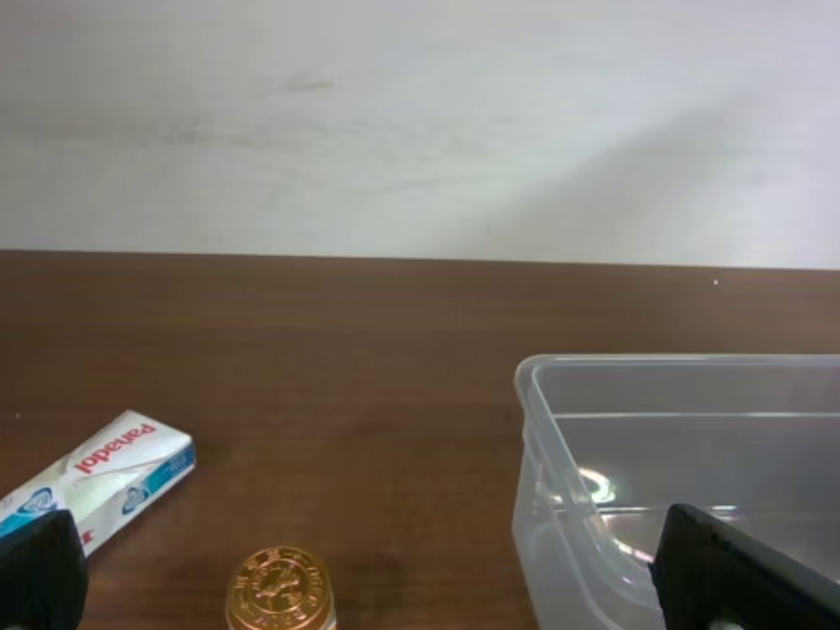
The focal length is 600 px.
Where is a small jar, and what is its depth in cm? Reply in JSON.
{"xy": [283, 623], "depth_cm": 21.4}
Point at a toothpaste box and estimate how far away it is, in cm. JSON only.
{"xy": [128, 464], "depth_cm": 31.1}
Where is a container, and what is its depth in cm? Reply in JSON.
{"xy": [802, 444], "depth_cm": 31.4}
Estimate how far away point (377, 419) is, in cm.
40.2
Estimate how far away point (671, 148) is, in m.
0.601
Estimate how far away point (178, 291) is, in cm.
55.8
